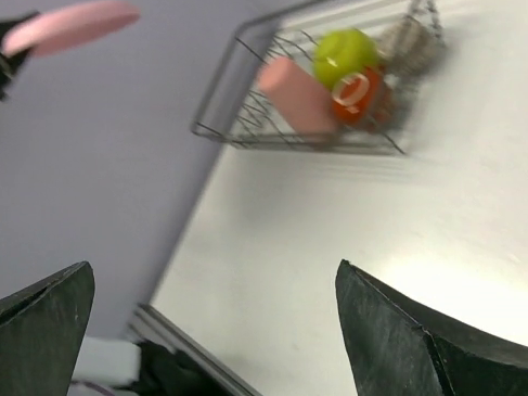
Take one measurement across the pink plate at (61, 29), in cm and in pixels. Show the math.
True span: about 5.2 cm
Edge pixels: (63, 8), (75, 46)
Span in the image = sqrt((75 - 63)^2 + (46 - 8)^2) = 40 px
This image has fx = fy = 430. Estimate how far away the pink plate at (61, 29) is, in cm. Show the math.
Depth = focal length * true span / span in the image = 430 * 5.2 / 40 = 55.9 cm
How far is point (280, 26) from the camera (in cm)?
93.8
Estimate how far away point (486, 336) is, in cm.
8.4
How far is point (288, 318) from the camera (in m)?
0.62
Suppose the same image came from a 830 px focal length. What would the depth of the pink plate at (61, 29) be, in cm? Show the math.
Depth = focal length * true span / span in the image = 830 * 5.2 / 40 = 107.9 cm
